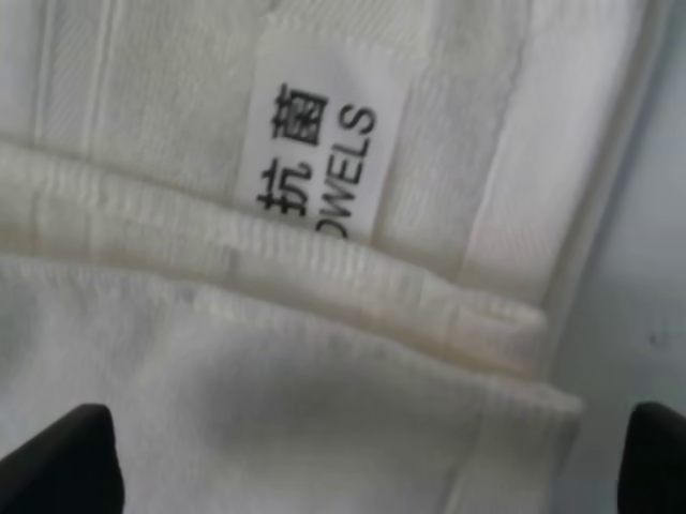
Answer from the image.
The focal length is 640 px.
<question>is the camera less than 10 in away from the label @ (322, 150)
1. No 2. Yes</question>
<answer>2</answer>
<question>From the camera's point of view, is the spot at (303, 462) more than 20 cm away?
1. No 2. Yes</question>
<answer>1</answer>
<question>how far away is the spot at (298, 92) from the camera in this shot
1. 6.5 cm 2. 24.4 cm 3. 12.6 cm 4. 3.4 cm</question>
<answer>3</answer>
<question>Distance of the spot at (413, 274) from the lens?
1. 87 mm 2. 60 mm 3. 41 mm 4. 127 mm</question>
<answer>4</answer>
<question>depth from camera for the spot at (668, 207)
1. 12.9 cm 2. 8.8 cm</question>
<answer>1</answer>
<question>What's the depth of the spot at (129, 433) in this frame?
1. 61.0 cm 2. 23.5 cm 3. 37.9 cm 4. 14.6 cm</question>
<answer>4</answer>
